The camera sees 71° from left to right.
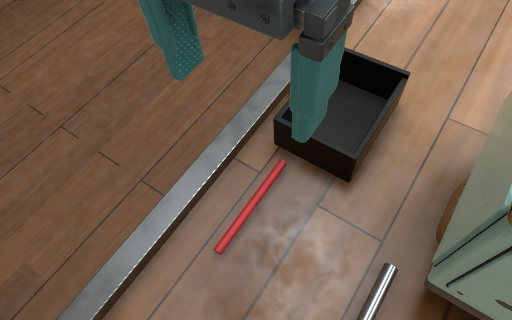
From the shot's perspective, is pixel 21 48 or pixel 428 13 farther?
pixel 21 48

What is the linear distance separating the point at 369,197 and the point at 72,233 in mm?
1249

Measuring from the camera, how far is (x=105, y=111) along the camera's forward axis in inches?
65.39

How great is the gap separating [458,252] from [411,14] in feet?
1.670

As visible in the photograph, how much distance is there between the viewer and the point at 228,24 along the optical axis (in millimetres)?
1922

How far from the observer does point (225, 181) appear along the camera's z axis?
491 mm

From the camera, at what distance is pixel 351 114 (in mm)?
525

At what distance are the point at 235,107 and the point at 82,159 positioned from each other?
699mm

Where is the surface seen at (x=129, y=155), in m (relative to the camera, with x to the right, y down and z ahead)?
(-0.541, -0.019, 1.522)

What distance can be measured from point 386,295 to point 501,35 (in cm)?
49.1

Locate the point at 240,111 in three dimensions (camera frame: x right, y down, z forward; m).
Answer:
(-0.023, -0.072, 0.527)

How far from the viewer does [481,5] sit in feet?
2.103

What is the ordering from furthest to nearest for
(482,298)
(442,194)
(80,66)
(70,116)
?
(80,66)
(70,116)
(442,194)
(482,298)

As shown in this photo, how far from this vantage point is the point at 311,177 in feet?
1.590

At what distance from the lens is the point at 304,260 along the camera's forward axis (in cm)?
42.7

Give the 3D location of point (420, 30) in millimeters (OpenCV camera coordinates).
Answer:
(286, -225, 618)

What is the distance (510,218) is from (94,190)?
1.480 meters

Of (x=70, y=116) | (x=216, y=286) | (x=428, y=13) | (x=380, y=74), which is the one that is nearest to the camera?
(x=216, y=286)

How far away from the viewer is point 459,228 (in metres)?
0.295

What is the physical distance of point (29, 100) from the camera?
173.2 centimetres

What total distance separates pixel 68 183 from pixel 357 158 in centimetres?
137.9

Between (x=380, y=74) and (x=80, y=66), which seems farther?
(x=80, y=66)

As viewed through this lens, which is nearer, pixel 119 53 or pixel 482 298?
pixel 482 298
